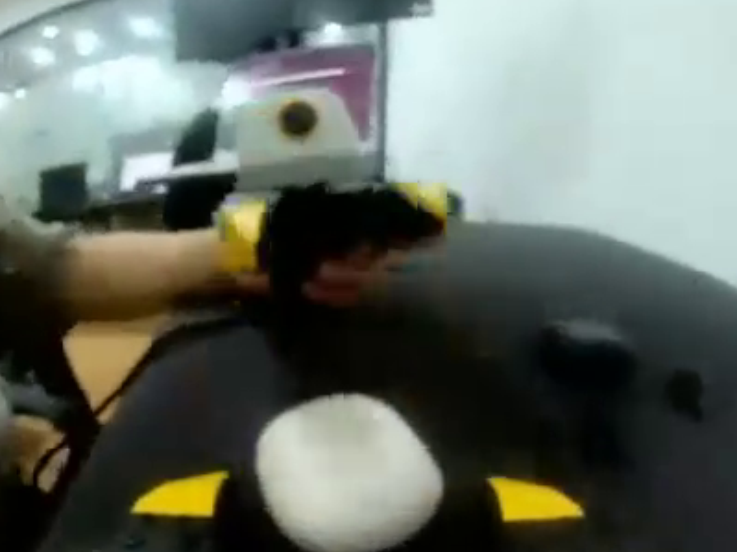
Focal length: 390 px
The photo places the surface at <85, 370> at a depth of 1482 mm.
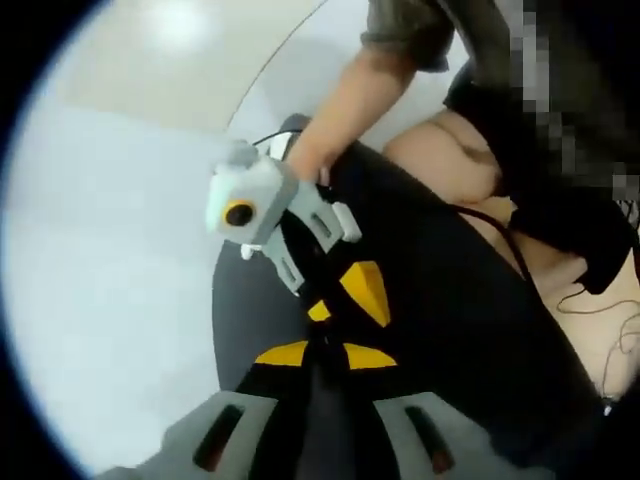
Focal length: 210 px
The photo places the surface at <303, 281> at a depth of 175 mm.
